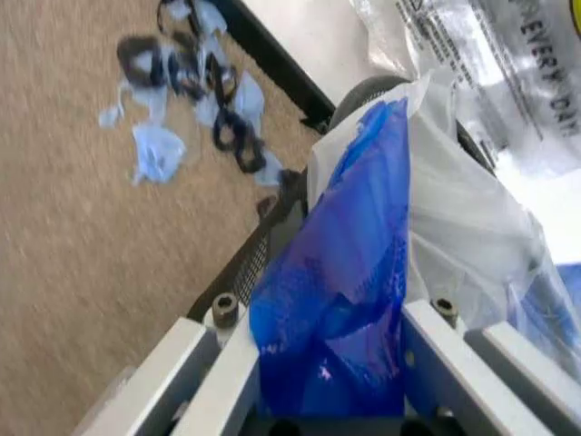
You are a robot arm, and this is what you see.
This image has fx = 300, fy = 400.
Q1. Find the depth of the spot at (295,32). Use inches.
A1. 16.5 inches.

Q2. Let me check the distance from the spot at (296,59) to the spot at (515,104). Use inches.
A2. 11.2 inches.

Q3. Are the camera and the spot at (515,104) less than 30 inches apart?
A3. Yes.

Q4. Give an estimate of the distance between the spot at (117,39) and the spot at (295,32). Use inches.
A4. 9.1 inches.

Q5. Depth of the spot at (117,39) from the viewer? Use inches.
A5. 14.2 inches.

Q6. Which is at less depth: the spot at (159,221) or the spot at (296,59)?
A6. The spot at (159,221).

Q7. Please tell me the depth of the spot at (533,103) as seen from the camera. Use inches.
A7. 12.3 inches.

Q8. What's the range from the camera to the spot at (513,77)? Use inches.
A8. 11.8 inches.

